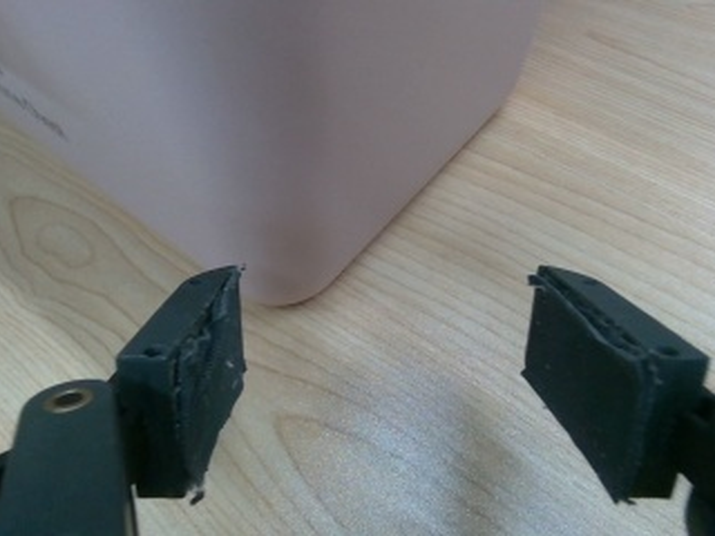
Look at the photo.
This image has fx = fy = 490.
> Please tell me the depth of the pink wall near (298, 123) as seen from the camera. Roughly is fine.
10 cm
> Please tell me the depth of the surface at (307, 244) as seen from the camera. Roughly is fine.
12 cm
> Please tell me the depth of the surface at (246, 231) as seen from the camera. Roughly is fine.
12 cm
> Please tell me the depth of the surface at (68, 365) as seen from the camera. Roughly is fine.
14 cm
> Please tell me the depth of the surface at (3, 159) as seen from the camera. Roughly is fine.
18 cm
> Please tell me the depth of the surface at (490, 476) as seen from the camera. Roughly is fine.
12 cm
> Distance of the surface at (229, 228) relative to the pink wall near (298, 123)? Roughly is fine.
4 cm
